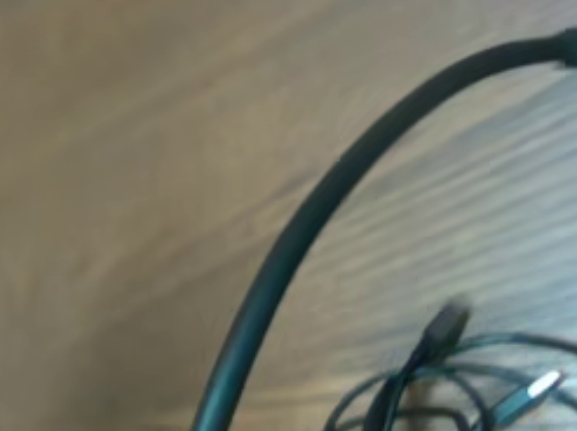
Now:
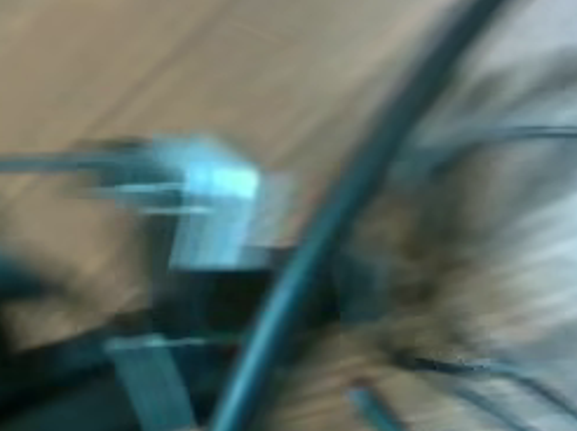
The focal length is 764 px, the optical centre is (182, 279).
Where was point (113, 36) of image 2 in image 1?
[189, 16]
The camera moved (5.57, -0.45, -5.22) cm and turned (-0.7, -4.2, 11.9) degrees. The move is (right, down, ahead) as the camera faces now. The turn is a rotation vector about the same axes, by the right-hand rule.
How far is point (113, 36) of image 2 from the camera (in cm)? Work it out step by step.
In image 1: (189, 16)
Lens distortion: small
Corrected for the turn = (189, 16) rotated by (0.7, 4.2, -11.9) degrees = (189, 4)
Shift in x = 189 - 113 = 76 px
Pixels from centre = 189 - 182 = 7 px
Depth = (focal length × move right - pixels from centre × move ahead) / shift = (764 × 5.57 - 7 × (-5.22)) / 76 = (4255.48 - (-36.54)) / 76 = 4292.02 / 76 = 56.5 cm
